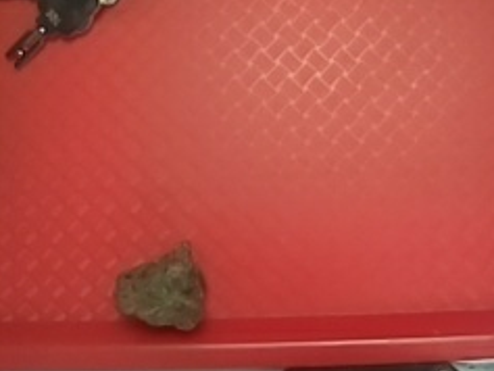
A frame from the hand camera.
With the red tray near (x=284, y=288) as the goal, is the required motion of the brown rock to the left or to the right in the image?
Right.

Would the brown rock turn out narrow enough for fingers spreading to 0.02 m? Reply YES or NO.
NO.

